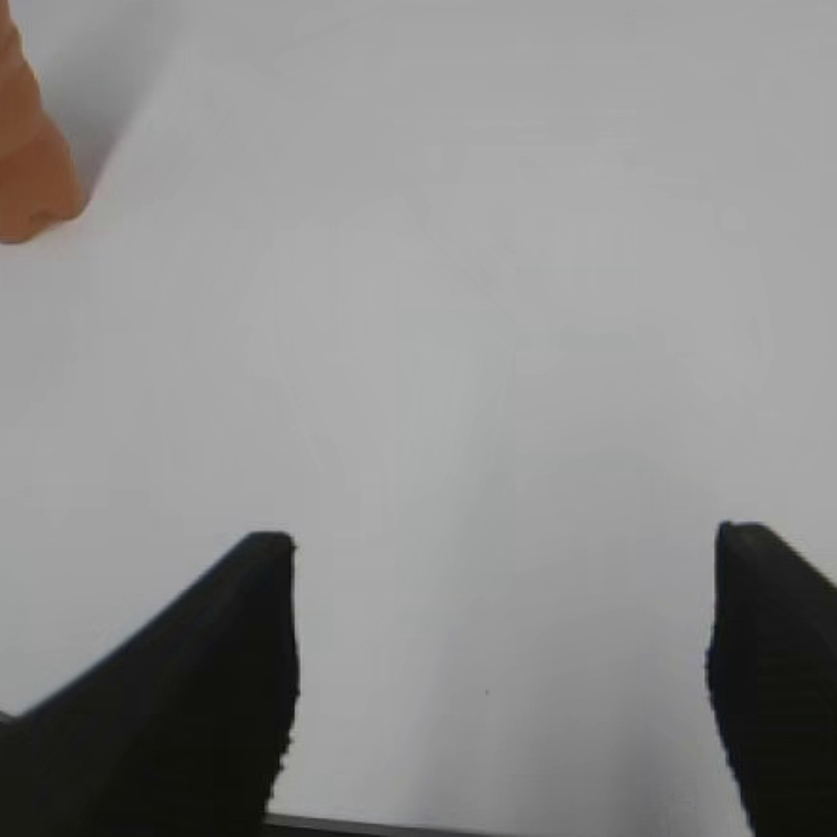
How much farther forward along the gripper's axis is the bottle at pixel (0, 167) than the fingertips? 32.8cm
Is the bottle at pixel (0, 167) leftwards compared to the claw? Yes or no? yes
